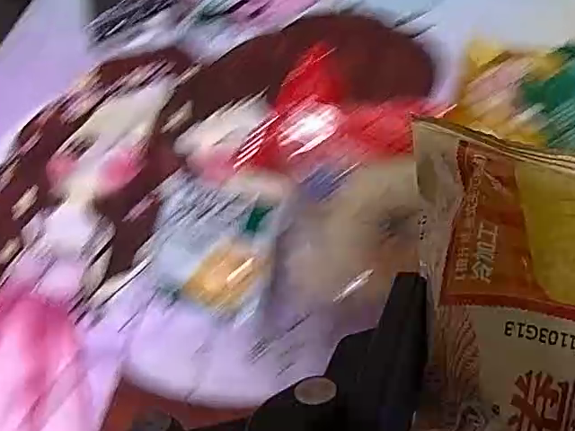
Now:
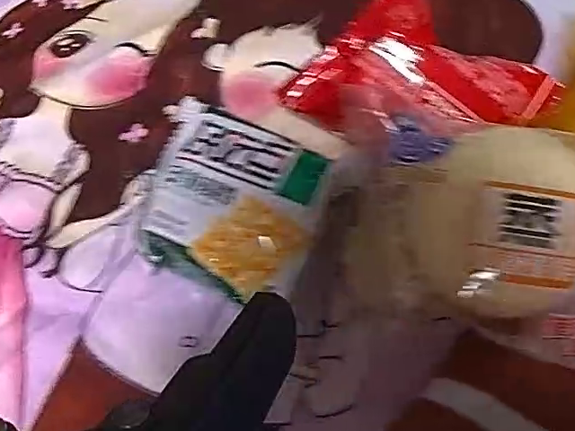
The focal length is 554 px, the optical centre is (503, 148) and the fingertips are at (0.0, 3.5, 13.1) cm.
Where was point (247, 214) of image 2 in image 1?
[221, 255]
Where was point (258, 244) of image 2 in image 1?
[231, 276]
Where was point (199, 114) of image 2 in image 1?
[186, 182]
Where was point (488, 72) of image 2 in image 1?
[390, 111]
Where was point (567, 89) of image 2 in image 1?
[455, 111]
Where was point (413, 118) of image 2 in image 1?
[326, 164]
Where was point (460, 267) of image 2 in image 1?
[355, 270]
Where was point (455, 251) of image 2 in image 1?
[351, 259]
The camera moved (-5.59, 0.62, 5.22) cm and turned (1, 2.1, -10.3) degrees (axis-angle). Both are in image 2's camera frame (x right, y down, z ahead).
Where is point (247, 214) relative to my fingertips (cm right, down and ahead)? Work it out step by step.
Same point in image 1: (221, 255)
Lens distortion: too large to triangulate
Depth ≈ 15.2 cm
Right of the camera ≈ -7.7 cm
Down from the camera ≈ 2.0 cm
From the fingertips = (right, down, depth) − fingertips = (-7.7, 2.0, 15.2) − (0.0, 3.5, 13.1) = (-7.7, -1.5, 2.1) cm
Is that point where the fingertips would close? no
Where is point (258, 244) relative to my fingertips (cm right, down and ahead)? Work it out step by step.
Same point in image 1: (231, 276)
Lens distortion: too large to triangulate
Depth ≈ 14.9 cm
Right of the camera ≈ -7.2 cm
Down from the camera ≈ 2.8 cm
From the fingertips = (right, down, depth) − fingertips = (-7.2, 2.8, 14.9) − (0.0, 3.5, 13.1) = (-7.2, -0.7, 1.8) cm
Is that point where the fingertips would close? no
